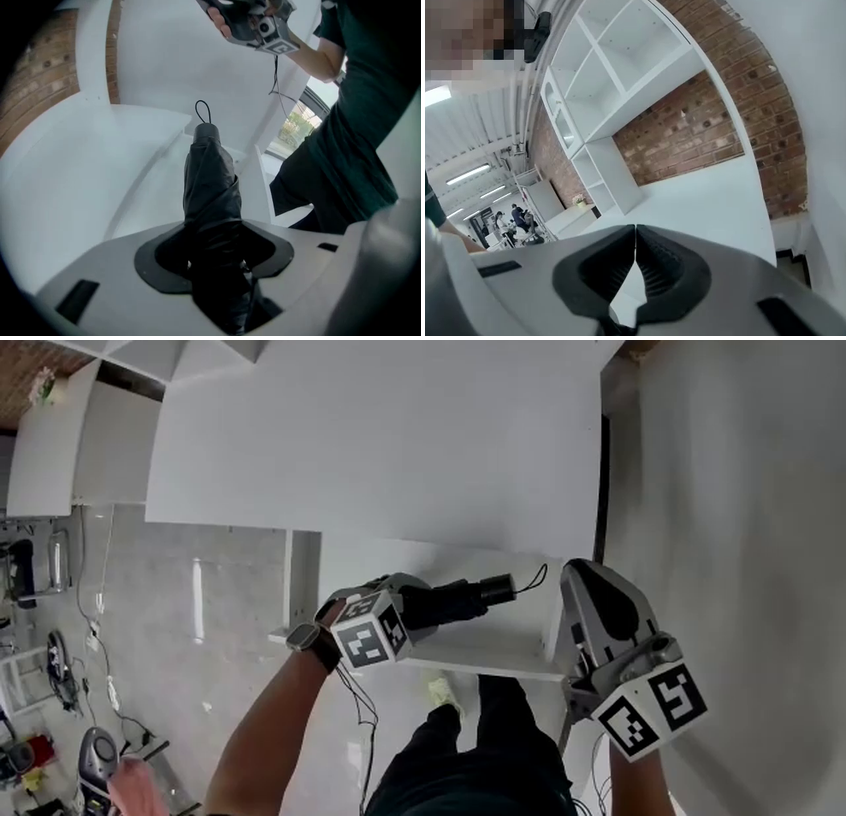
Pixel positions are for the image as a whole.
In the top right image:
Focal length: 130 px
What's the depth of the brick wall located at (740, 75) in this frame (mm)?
407mm
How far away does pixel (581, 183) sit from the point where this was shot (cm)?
166.5cm
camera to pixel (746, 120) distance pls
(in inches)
18.6in
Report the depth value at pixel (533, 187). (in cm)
221.1cm
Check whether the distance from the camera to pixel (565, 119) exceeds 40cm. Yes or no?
yes
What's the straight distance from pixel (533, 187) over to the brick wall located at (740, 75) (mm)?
3225mm
